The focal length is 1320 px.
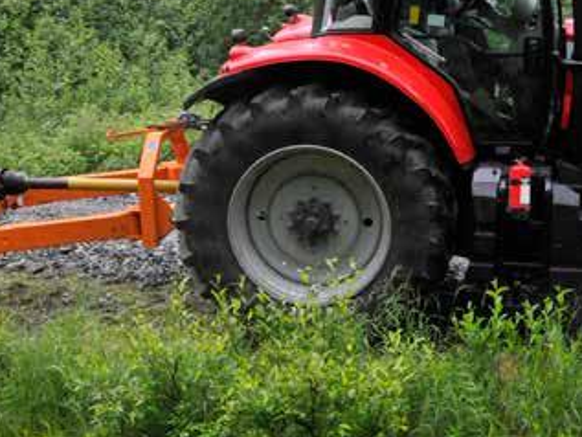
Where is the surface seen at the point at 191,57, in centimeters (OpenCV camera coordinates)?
(-123, -200, 1645)

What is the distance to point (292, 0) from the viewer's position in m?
15.6

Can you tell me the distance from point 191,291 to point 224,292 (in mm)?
1129

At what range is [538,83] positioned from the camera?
6.24 m

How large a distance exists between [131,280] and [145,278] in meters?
0.09

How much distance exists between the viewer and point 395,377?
4707mm

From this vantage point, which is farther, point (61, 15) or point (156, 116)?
point (61, 15)

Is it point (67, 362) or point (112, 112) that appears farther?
point (112, 112)

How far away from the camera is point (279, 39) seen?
672 centimetres

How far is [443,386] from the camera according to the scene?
4.77 meters

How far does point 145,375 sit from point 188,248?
1.50 meters

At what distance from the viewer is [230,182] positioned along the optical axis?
20.3 ft

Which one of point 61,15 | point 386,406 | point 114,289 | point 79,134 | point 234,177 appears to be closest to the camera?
point 386,406

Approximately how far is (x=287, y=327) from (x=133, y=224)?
1559mm

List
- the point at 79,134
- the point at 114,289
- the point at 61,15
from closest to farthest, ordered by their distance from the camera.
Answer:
the point at 114,289
the point at 79,134
the point at 61,15

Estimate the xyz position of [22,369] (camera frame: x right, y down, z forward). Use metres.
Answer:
(-1.08, 0.61, 5.27)

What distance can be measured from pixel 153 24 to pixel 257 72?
9979 millimetres

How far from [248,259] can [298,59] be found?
3.19ft

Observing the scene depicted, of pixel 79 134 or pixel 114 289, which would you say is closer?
pixel 114 289

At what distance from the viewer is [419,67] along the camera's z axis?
6.19 meters

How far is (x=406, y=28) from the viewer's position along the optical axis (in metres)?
6.24

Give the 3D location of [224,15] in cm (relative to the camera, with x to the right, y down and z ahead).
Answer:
(-81, -246, 1612)

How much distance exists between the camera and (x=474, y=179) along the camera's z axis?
6.00m
